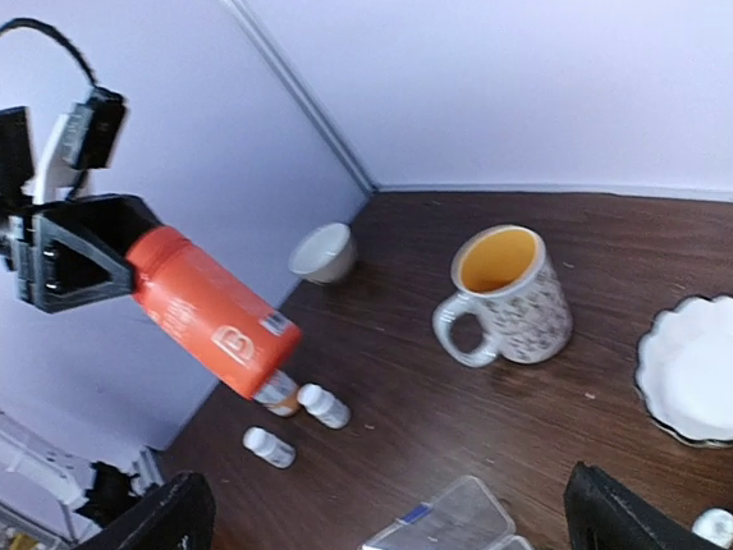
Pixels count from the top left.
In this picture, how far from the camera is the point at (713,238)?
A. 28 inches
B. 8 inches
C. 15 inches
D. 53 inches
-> C.
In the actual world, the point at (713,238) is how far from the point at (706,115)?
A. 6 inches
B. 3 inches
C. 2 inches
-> A.
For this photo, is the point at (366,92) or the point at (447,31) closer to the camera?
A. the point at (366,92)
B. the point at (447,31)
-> B.
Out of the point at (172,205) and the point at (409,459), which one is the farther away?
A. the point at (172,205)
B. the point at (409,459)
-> A.
